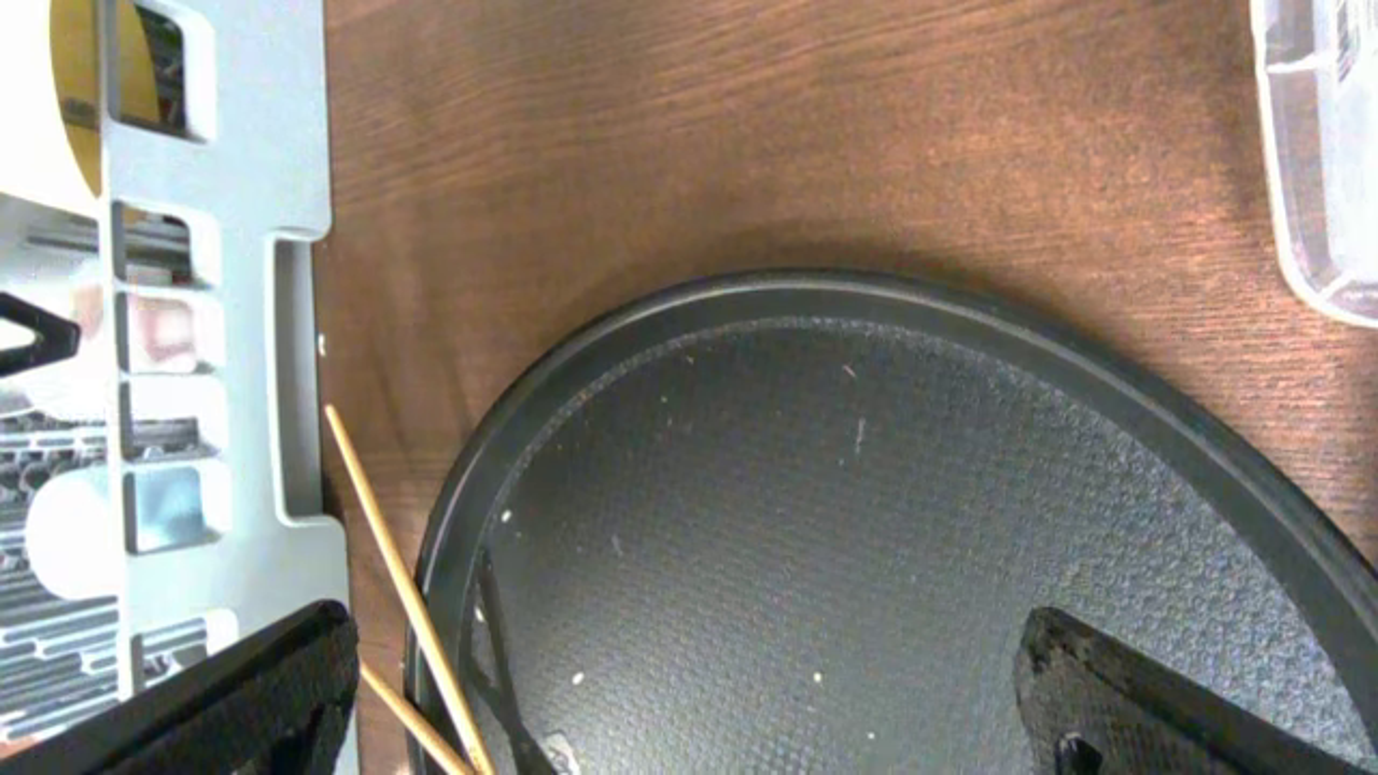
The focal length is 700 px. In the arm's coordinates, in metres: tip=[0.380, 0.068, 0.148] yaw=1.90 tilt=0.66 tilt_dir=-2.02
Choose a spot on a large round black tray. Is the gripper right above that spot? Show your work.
Large round black tray: at (862, 496)
Spot straight below the gripper: (910, 500)
Error right in the picture ~ -0.016 m
Error up in the picture ~ 0.000 m
Picture right, in the arm's axes = (cos(yaw), sin(yaw)) = (cos(1.90), sin(1.90)) = (-0.323, 0.946)
Picture up, in the arm's axes = (-sin(yaw), cos(yaw)) = (-0.946, -0.323)
Move = error right * picture right + error up * picture up = -0.016 * (-0.323, 0.946) + 0.000 * (-0.946, -0.323) = (0.005, -0.015) m
Target = tip + move = (0.380, 0.068) + (0.005, -0.015) = (0.385, 0.053) m
Length of the move = sqrt(0.005**2 + (-0.015)**2) = 0.016 m
Lined up (within 0.02 m)? 0.016 < 0.02, so yes
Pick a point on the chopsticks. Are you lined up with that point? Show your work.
Chopsticks: at (380, 539)
Spot straight below the gripper: (910, 500)
Error right in the picture ~ -0.249 m
Error up in the picture ~ -0.038 m
Picture right, in the arm's axes = (cos(yaw), sin(yaw)) = (cos(1.90), sin(1.90)) = (-0.323, 0.946)
Picture up, in the arm's axes = (-sin(yaw), cos(yaw)) = (-0.946, -0.323)
Move = error right * picture right + error up * picture up = -0.249 * (-0.323, 0.946) + (-0.038) * (-0.946, -0.323) = (0.116, -0.223) m
Target = tip + move = (0.380, 0.068) + (0.116, -0.223) = (0.496, -0.155) m
Length of the move = sqrt(0.116**2 + (-0.223)**2) = 0.251 m
Lined up (within 0.02 m)? 0.251 >= 0.02, so no
